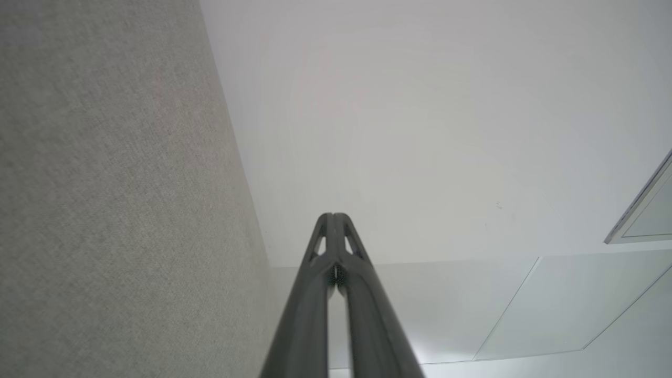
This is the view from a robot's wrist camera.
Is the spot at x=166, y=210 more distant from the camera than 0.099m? Yes.
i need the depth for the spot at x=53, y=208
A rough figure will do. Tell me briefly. Depth: 0.13m.
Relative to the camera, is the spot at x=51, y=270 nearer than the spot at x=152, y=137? Yes.
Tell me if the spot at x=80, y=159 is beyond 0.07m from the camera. Yes.
